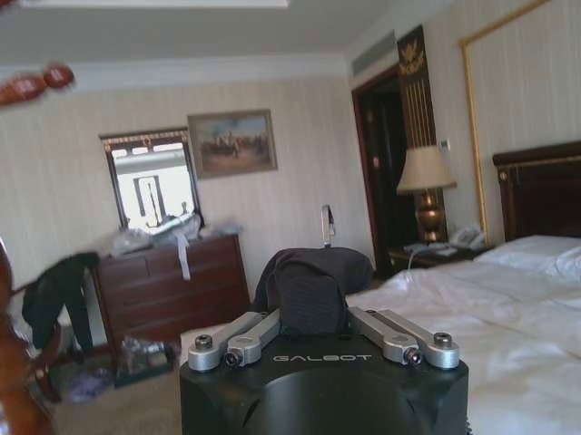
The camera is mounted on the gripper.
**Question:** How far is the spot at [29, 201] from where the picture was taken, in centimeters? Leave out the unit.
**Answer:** 298.1

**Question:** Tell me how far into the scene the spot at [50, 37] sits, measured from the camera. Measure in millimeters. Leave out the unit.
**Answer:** 2513

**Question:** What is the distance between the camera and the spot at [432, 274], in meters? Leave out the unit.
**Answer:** 1.740

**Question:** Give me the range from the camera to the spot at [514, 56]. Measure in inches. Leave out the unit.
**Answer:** 84.0

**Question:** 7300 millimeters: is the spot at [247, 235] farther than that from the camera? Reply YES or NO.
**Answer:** NO

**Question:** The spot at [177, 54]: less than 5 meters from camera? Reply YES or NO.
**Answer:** YES

